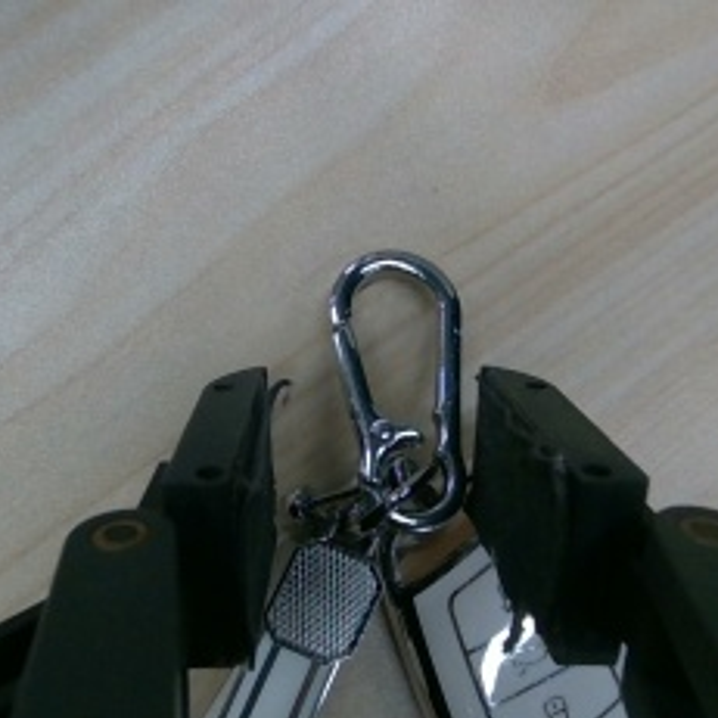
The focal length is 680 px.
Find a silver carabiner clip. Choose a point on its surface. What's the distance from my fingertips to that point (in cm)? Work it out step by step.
Where the fingertips would meet: at (380, 418), depth ≈ 11.4 cm
Silver carabiner clip: at (390, 486), depth ≈ 9.2 cm
Forward = object depth - fingertip depth = 9.2 - 11.4 = -2.2 cm
Right of the fingertips ≈ -0.1 cm
Down from the fingertips ≈ 0.8 cm
Straight-line distance = √(forward² + right² + down²) = √((-2.2)² + (-0.1)² + 0.8²) = 2.3 cm
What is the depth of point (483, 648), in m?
0.091
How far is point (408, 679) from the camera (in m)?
0.119
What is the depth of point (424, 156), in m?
0.113
